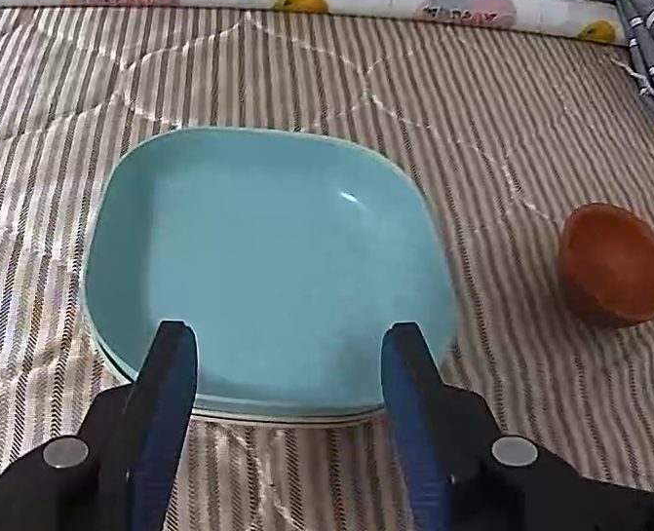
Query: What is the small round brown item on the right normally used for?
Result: It is a small bowl, normally used for holding small amounts of food or other things.
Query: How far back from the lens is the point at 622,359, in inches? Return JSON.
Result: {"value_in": 11.2}
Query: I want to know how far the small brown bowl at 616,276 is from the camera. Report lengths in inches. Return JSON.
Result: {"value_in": 11.9}
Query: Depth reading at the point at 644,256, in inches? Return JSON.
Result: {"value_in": 11.7}
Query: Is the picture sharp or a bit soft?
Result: The picture is a bit soft, though the main shapes are still easy to make out.
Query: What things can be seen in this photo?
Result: There are stacked light blue dishes, a small brown bowl, a striped quilted cloth, a patterned white item along the top edge, and two dark gripper fingers.
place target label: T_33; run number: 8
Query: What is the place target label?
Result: T_33
